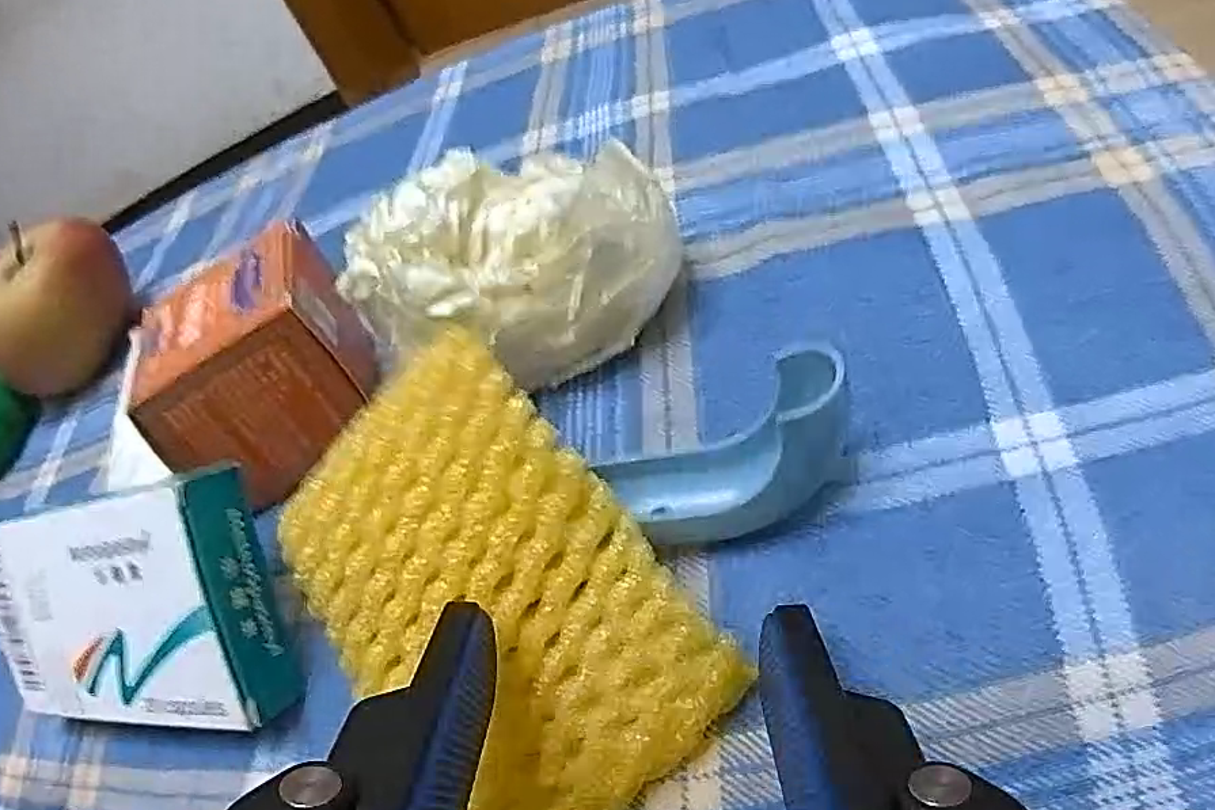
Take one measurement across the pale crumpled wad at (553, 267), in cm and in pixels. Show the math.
True size ≈ 7.0 cm
Edge pixels: (341, 279), (684, 260)
Size in the image = √((684 − 341)² + (279 − 260)²) = 344 px
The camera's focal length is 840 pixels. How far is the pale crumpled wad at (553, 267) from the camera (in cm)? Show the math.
Distance = focal length × true size / size in the image = 840 × 7.0 / 344 = 17.1 cm
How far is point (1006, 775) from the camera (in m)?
0.102
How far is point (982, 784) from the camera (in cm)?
7.3
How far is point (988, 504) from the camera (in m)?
0.129
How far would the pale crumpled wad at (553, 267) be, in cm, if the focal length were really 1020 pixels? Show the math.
Distance = focal length × true size / size in the image = 1020 × 7.0 / 344 = 20.8 cm
